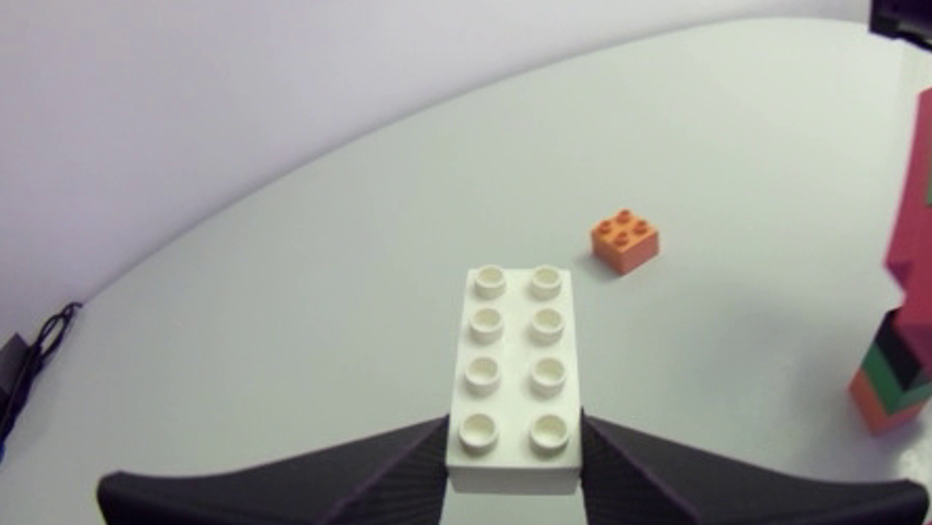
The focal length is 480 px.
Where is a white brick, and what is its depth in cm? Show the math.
Location: (517, 370)
Edge pixels: (455, 366), (577, 368)
Apparent size = √((577 − 455)² + (368 − 366)²) = 122 px
Real size ≈ 3.1 cm
Depth = focal length × real size ÷ apparent size = 480 × 3.1 ÷ 122 = 12.2 cm
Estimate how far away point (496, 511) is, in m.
0.202
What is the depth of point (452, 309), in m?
0.303
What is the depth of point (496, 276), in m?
0.142
